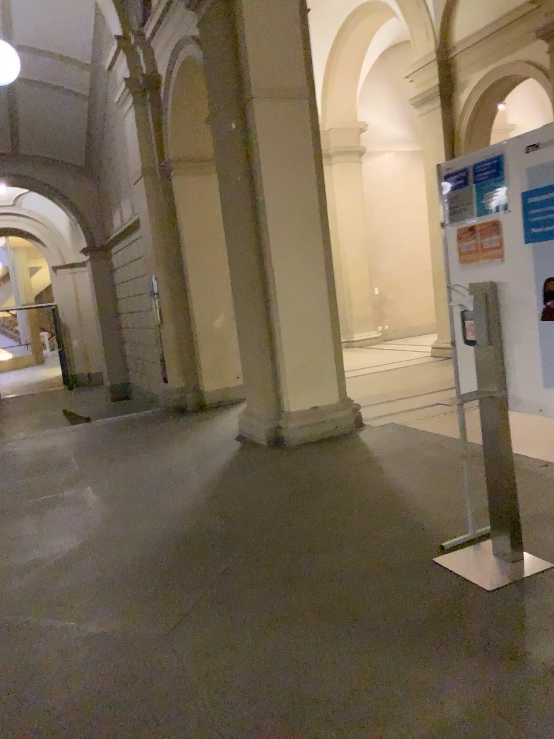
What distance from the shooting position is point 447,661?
224 centimetres

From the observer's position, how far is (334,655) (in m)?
2.36

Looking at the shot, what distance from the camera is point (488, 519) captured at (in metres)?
3.20

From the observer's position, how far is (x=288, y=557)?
328 centimetres

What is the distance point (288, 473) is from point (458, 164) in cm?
268

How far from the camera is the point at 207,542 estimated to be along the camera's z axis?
3590mm

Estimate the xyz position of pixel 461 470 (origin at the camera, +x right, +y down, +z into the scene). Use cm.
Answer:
(99, 58, 326)

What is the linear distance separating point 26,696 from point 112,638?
42cm

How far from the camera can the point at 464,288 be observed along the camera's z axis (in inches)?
115

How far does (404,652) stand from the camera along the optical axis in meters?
2.32

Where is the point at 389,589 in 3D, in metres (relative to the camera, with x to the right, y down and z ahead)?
(0.52, 1.05, 2.82)

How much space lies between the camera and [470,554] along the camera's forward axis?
3.01m

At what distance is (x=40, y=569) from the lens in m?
3.49

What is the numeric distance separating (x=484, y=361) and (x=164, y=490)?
108 inches

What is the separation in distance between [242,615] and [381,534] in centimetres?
104

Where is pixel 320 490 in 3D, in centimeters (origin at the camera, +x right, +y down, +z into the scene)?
(31, 90, 427)

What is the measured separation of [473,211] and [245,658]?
2.18 metres

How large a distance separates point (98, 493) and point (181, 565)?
173 cm
